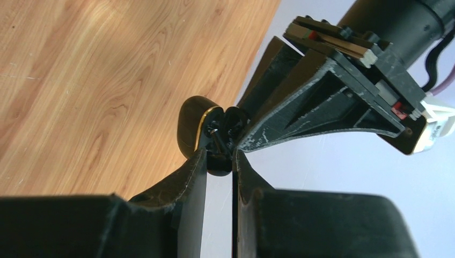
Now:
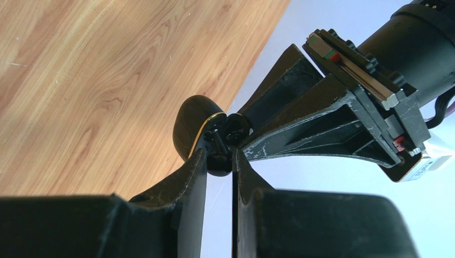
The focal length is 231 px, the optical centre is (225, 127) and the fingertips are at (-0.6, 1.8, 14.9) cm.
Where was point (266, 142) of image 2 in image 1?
[265, 128]
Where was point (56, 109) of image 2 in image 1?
[68, 118]
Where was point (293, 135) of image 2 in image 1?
[290, 117]
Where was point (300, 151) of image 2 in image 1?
[300, 133]
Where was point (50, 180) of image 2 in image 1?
[67, 186]
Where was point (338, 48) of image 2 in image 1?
[313, 26]
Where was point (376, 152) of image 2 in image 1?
[378, 123]
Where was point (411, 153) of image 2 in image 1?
[413, 117]
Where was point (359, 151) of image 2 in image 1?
[359, 123]
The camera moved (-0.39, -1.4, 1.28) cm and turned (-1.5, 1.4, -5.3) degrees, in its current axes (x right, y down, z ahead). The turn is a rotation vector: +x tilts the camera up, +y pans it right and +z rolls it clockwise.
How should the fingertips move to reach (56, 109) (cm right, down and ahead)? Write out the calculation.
Same point in image 1: (68, 118)
Lens distortion: small, but the parallax is too slight for a reliable depth
Depth by eye ≈ 22.0 cm
Right of the camera ≈ -16.3 cm
Down from the camera ≈ -1.7 cm
Offset = (right, down, depth) - fingertips = (-16.3, -1.7, 22.0) - (-0.6, 1.8, 14.9) = (-15.7, -3.5, 7.1) cm
Between the fingers? no
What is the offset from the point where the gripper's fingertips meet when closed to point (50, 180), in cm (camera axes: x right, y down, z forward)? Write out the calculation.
Same point in image 1: (67, 186)
Lens distortion: small
With the camera's turn undone = (67, 186) rotated by (1.5, -1.4, 5.3) degrees = (55, 165)
Disparity in y = 165 - 180 = -15 px
Pixels from centre = 165 - 127 = 38 px
Depth = (focal length · move down - pixels from centre · move ahead) / disparity = (231 · (-1.4) - 38 · 1.28) / (-15) = (-323.4 - 48.64) / (-15) = -372.04 / (-15) = 24.8 cm
Right of the camera ≈ -19.0 cm
Down from the camera ≈ 5.7 cm
Offset = (right, down, depth) - fingertips = (-19.0, 5.7, 24.8) - (-0.6, 1.8, 14.9) = (-18.4, 3.9, 9.9) cm
Between the fingers? no
